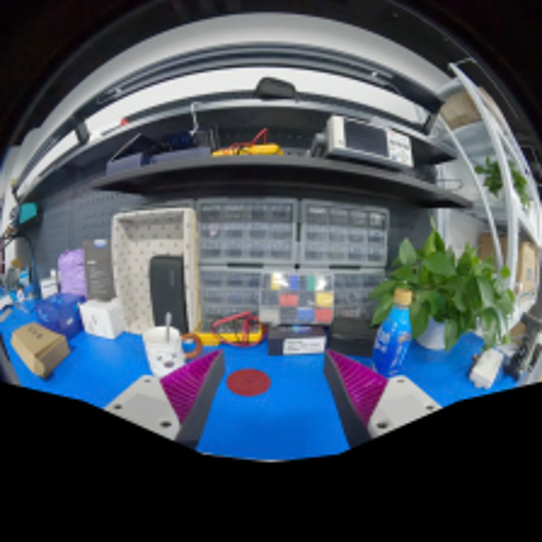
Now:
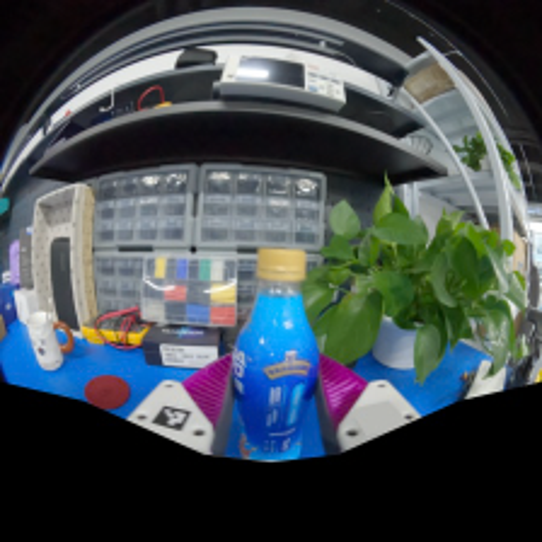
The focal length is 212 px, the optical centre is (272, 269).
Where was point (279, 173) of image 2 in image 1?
[358, 209]
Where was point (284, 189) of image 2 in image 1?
[361, 221]
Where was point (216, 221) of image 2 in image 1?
[315, 245]
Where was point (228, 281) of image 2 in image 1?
[328, 291]
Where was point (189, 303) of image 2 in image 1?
[300, 308]
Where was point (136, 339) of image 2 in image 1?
[256, 338]
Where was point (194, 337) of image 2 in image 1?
[307, 332]
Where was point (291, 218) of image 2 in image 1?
[365, 243]
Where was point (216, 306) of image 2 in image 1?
[319, 308]
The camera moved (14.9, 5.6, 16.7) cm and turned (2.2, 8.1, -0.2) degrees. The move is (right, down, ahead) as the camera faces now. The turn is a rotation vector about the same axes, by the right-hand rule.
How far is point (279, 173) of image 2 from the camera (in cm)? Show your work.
In image 1: (358, 209)
Lens distortion: too large to triangulate
Estimated depth: about 41.4 cm
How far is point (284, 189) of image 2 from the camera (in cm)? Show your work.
In image 1: (361, 221)
Lens distortion: too large to triangulate
Estimated depth: about 42.4 cm
